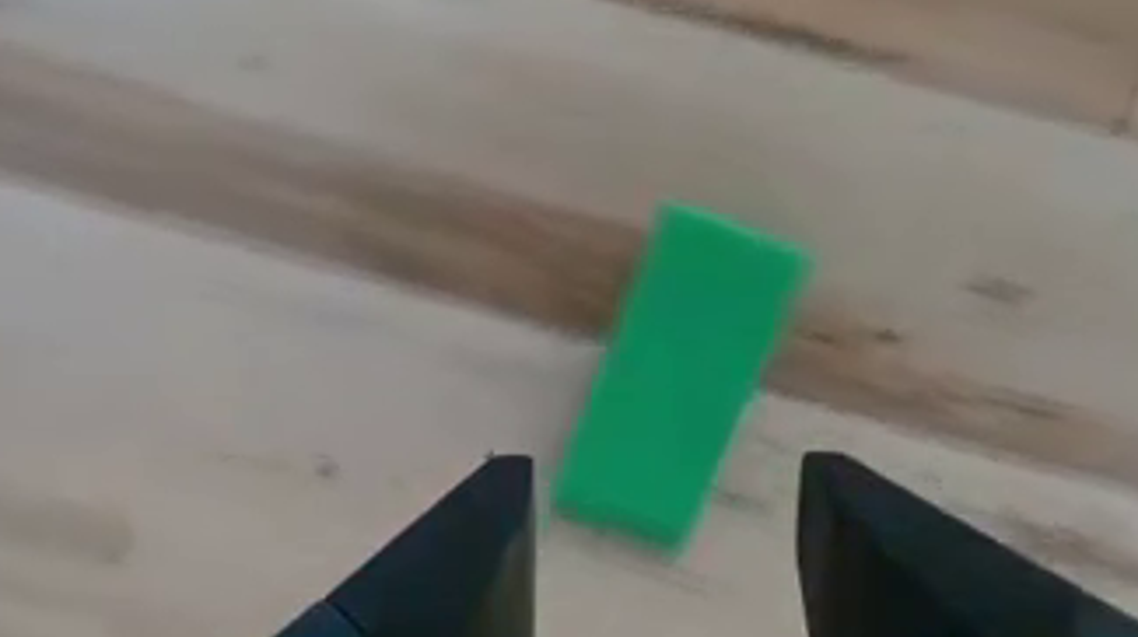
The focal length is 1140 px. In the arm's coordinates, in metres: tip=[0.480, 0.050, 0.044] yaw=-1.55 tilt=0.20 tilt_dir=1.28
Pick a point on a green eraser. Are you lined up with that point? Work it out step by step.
Green eraser: at (709, 306)
Where the gripper would land: (715, 352)
Gap right in the image ≈ -0.002 m
Gap up in the image ≈ 0.006 m
Image right, in the arm's axes = (cos(yaw), sin(yaw)) = (cos(-1.55), sin(-1.55)) = (0.021, -1.000)
Image up, in the arm's axes = (-sin(yaw), cos(yaw)) = (1.000, 0.021)
Move = gap right * image right + gap up * image up = -0.002 * (0.021, -1.000) + 0.006 * (1.000, 0.021) = (0.006, 0.002) m
Goal = tip + move = (0.480, 0.050) + (0.006, 0.002) = (0.486, 0.052) m
Distance to move = sqrt(0.006^2 + 0.002^2) = 0.006 m
Lined up (within 0.02 m)? 0.006 < 0.02, so yes
